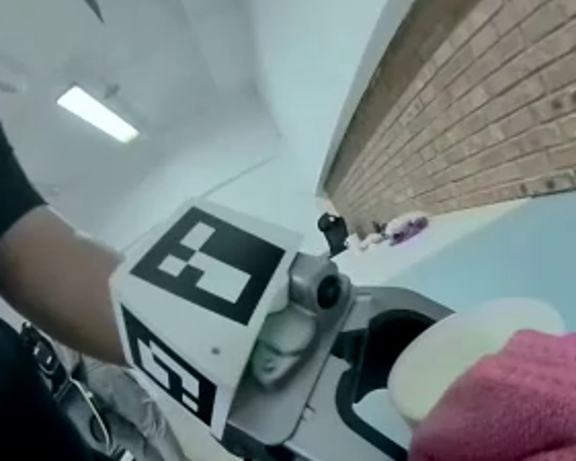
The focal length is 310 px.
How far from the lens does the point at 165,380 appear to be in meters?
0.142

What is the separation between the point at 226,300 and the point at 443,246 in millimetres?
689

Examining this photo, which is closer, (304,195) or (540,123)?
(540,123)

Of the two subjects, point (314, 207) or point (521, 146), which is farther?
point (314, 207)

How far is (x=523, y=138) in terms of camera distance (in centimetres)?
65.6

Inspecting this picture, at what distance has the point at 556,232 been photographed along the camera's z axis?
375 mm

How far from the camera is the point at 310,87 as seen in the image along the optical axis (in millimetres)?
1938

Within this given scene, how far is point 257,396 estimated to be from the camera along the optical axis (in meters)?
0.132

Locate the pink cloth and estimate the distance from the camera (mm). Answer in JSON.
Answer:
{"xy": [560, 410], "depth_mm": 48}

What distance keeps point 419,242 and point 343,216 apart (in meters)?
3.100

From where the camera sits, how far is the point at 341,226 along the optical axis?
3410 millimetres

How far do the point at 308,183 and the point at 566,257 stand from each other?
3812mm

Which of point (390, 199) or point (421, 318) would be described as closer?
point (421, 318)

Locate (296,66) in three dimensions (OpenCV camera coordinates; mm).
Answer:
(-9, -1016, 2028)

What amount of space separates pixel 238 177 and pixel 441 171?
323.2 centimetres

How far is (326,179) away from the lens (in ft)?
12.001

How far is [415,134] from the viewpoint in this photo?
1.266 meters

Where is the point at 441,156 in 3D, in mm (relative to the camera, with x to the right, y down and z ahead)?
(554, -312, 1123)
